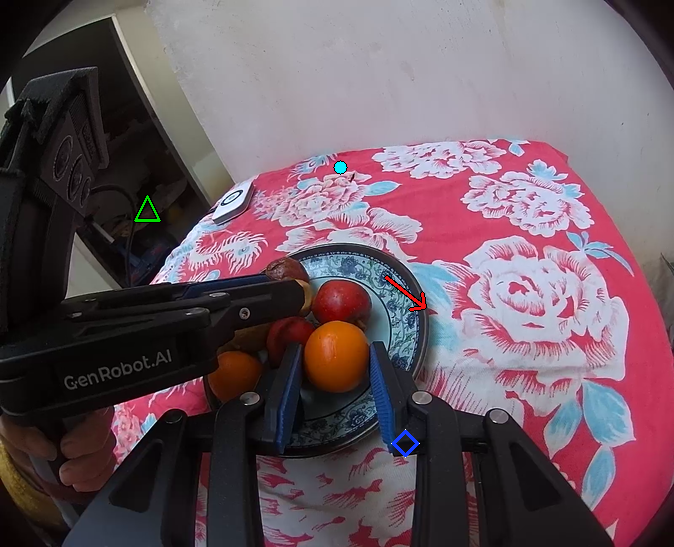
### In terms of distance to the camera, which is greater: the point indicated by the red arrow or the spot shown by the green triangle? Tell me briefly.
The spot shown by the green triangle lies farther out.

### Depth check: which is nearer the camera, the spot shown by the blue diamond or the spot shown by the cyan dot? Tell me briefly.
The spot shown by the blue diamond sits closer.

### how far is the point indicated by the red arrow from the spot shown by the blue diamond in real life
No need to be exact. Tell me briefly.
It's about 0.08 m.

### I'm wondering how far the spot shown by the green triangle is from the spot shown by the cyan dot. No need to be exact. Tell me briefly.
2.98 m

